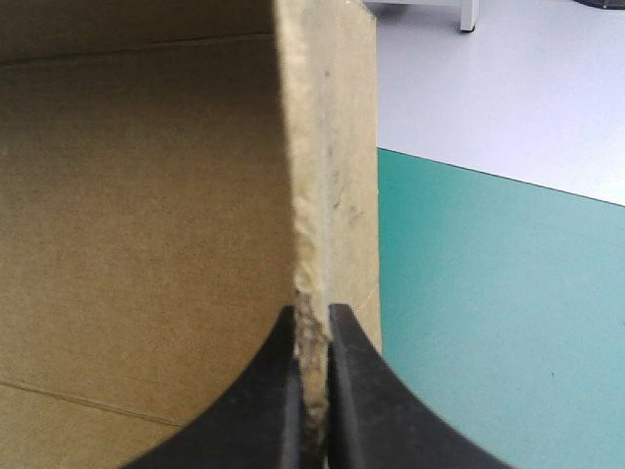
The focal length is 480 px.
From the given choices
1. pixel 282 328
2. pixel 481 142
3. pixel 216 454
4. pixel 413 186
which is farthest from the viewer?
pixel 481 142

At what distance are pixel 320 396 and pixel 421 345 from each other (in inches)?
17.11

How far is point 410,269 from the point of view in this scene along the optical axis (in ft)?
1.85

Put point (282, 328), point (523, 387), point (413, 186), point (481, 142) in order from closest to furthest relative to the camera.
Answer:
point (282, 328)
point (523, 387)
point (413, 186)
point (481, 142)

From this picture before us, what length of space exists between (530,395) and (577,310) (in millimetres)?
103

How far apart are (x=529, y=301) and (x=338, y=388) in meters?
0.48

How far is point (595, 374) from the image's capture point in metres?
0.46

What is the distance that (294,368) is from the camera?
0.09 meters

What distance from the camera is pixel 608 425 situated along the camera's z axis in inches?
17.16

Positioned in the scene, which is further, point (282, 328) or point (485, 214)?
point (485, 214)

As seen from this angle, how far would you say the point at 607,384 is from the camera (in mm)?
455

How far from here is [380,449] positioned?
0.07 meters

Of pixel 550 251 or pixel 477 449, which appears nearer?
pixel 477 449

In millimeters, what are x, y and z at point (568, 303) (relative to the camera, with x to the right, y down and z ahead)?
(261, 70, 503)

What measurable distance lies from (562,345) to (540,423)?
0.08 m

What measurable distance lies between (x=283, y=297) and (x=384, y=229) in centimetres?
40.8

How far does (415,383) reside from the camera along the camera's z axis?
492 millimetres

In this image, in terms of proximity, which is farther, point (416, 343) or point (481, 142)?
point (481, 142)

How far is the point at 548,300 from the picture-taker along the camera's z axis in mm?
509

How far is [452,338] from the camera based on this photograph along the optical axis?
1.667ft

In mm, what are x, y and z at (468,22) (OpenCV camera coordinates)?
(518, -707, 1594)

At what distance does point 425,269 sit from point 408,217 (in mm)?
77

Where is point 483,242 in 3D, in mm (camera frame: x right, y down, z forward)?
(197, 9, 564)
